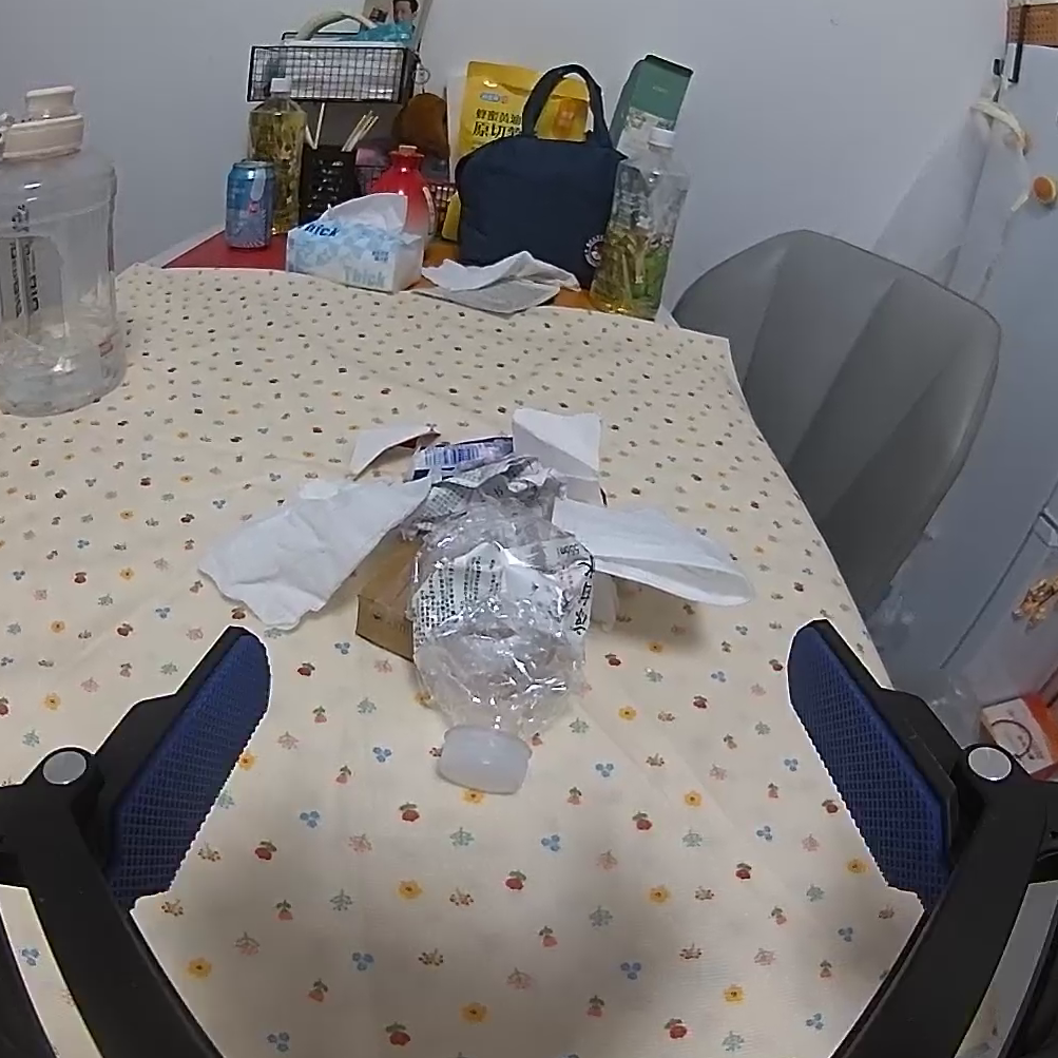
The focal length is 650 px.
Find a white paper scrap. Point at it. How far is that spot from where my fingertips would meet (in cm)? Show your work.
Where the fingertips would meet: pixel (524, 617), depth ≈ 13.1 cm
White paper scrap: pixel (634, 541), depth ≈ 27.5 cm
Forward = object depth - fingertip depth = 27.5 - 13.1 = 14.4 cm
Right of the fingertips ≈ 4.7 cm
Down from the fingertips ≈ 0.5 cm
Total distance = √(forward² + right² + down²) = √(14.4² + 4.7² + 0.5²) = 15.2 cm
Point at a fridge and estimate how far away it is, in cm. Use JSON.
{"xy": [1056, 266], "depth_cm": 84.0}
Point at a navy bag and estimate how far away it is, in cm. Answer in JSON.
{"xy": [535, 194], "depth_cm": 76.6}
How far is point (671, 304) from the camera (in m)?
1.184
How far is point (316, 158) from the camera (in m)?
0.878
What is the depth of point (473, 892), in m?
0.184
